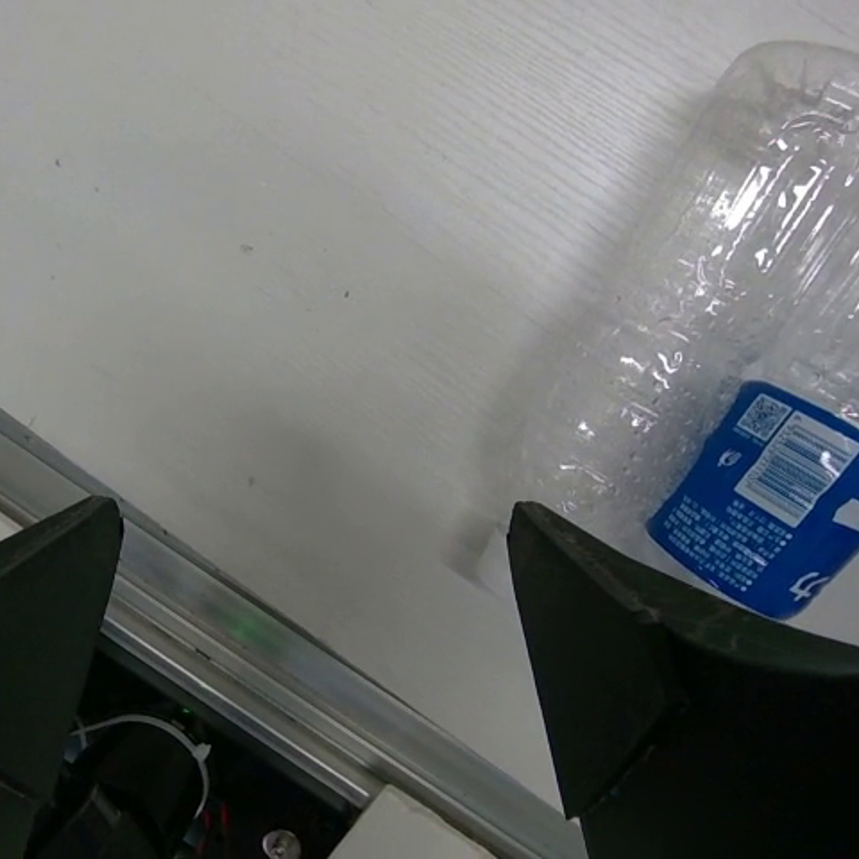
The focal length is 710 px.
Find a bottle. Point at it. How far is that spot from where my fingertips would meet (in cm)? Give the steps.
Where the fingertips would meet: at (310, 515), depth ≈ 14.9 cm
Bottle: at (804, 133), depth ≈ 25.6 cm
Forward = object depth − fingertip depth = 25.6 − 14.9 = 10.7 cm
Right of the fingertips ≈ 17.9 cm
Down from the fingertips ≈ -12.9 cm
Straight-line distance = √(forward² + right² + down²) = √(10.7² + 17.9² + (-12.9)²) = 24.5 cm
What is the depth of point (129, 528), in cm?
34.7
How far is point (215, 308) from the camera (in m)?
0.313
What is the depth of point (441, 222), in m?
0.288
